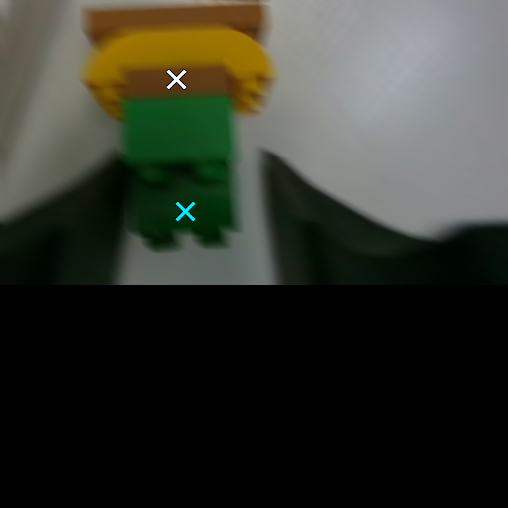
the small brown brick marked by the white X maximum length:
0.032 m.
